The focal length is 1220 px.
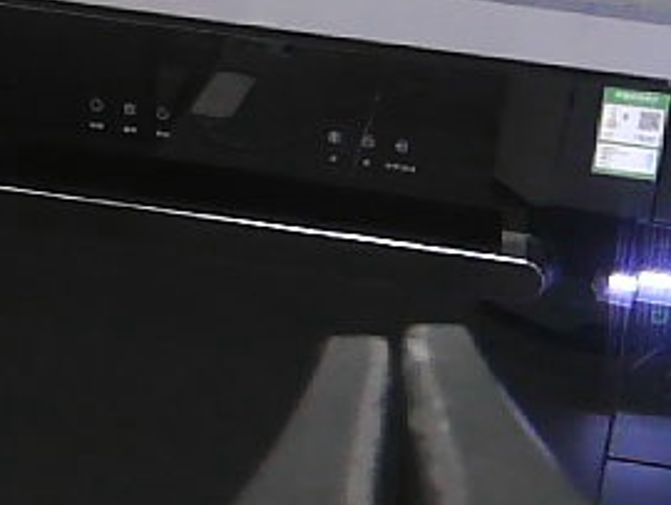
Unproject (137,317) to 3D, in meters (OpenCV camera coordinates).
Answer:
(-0.152, 0.049, 0.975)

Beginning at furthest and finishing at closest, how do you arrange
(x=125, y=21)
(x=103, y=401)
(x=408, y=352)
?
(x=103, y=401), (x=125, y=21), (x=408, y=352)

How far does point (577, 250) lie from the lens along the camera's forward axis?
895 millimetres

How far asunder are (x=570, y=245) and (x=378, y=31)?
0.21 meters

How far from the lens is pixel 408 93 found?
0.86 meters

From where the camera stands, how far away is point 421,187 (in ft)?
2.93

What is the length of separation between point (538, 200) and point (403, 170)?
0.323ft

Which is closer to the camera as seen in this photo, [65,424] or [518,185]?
[518,185]

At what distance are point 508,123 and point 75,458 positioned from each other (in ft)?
1.51

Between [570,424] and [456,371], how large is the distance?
88.2cm

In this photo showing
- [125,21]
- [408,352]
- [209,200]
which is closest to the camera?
[408,352]

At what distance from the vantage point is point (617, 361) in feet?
3.06

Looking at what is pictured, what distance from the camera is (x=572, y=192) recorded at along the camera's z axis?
0.88 m

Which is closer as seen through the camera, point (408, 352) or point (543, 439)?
point (408, 352)

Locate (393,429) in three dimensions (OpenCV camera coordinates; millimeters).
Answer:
(5, 15, 109)

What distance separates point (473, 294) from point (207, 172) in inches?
8.40

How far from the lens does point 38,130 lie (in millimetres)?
915

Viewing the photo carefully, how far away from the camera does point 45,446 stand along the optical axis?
104.9 centimetres

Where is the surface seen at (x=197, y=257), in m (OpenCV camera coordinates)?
(-0.103, 0.003, 0.938)

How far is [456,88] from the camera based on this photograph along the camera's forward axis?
85.0cm

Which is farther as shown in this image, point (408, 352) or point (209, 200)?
point (209, 200)

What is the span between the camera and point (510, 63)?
2.740ft
